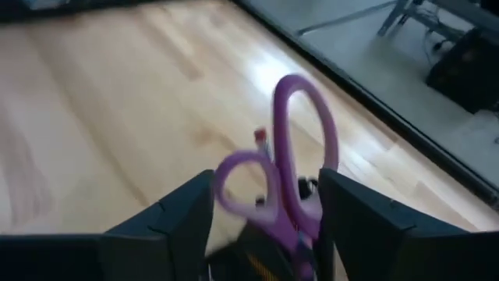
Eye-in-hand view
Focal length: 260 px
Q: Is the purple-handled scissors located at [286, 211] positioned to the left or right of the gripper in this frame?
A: Right.
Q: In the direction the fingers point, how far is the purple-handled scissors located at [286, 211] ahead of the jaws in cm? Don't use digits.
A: Two centimetres.
